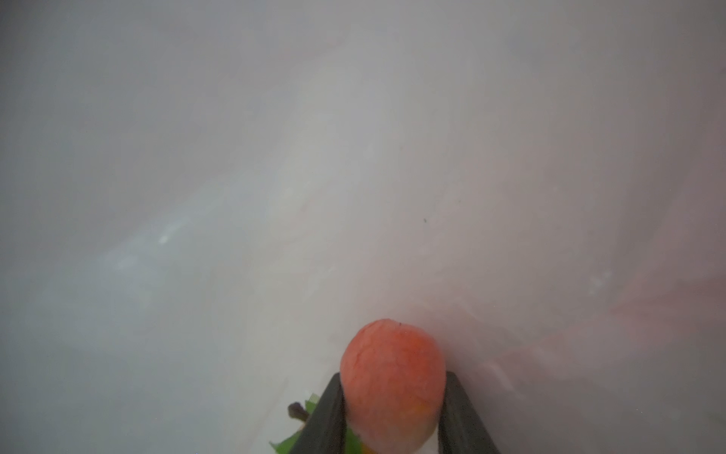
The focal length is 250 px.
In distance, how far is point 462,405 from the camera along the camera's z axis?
7.3cm

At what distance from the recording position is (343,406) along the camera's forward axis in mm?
79

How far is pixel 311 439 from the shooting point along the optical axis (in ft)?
0.209

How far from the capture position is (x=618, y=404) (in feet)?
0.200

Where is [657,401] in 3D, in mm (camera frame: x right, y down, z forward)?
(63, 36, 56)

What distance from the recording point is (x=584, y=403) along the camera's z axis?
0.067 meters

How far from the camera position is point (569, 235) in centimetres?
6.7

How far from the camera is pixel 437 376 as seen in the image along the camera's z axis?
0.254 feet

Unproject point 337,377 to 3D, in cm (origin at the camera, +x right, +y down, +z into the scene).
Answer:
(-1.2, 4.8, 8.7)

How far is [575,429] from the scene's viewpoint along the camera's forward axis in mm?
69

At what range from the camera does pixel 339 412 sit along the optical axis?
0.249 ft

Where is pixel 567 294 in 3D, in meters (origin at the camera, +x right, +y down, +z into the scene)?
(0.052, 0.016, 0.068)
